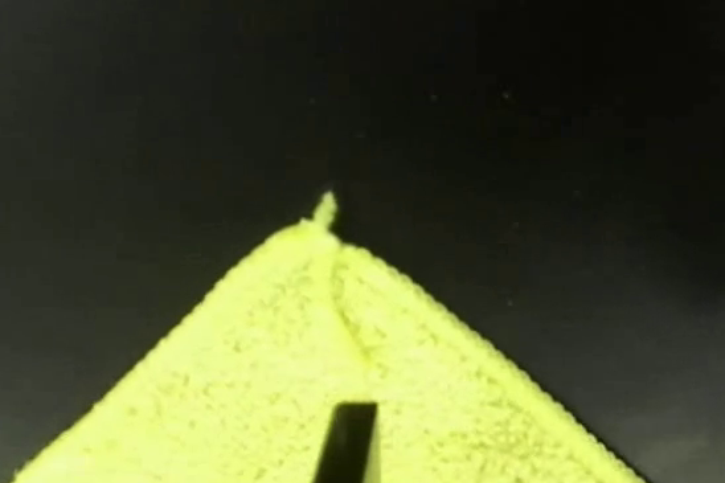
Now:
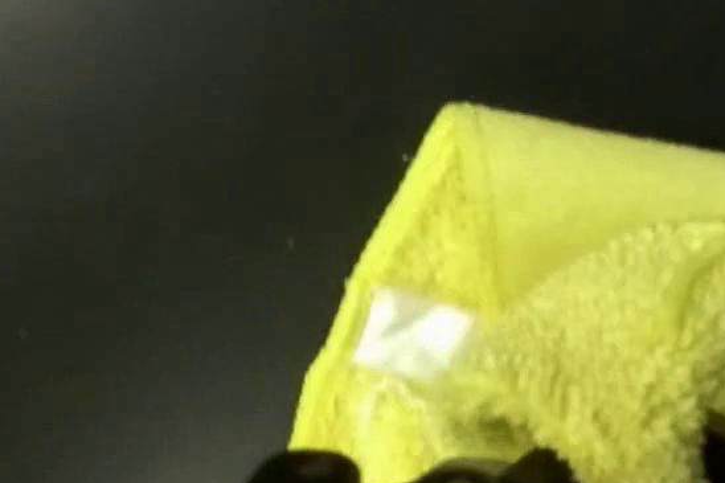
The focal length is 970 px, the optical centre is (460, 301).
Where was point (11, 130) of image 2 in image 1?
out of view
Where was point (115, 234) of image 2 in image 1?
out of view
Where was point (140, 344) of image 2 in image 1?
out of view
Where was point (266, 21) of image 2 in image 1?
out of view
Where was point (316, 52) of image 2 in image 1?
out of view
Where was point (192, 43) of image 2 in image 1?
out of view
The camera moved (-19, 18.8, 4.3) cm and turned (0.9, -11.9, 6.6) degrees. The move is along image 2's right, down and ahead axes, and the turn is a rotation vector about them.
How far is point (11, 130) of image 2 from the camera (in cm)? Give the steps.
In image 1: out of view, so can't triangulate
Depth by eye ≈ 21.7 cm
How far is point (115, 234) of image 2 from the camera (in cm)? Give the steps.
In image 1: out of view, so can't triangulate
Depth by eye ≈ 21.9 cm
